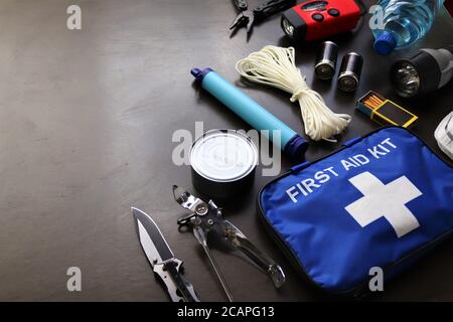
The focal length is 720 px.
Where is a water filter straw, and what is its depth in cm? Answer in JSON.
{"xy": [252, 112], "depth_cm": 100.3}
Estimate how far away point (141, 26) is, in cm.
115.8
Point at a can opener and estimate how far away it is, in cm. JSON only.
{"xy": [225, 233], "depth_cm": 90.1}
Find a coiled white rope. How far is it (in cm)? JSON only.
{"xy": [295, 85], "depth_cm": 103.5}
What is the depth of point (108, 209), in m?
0.94
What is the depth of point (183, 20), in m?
1.17
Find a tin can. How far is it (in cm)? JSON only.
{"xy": [222, 163], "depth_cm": 92.6}
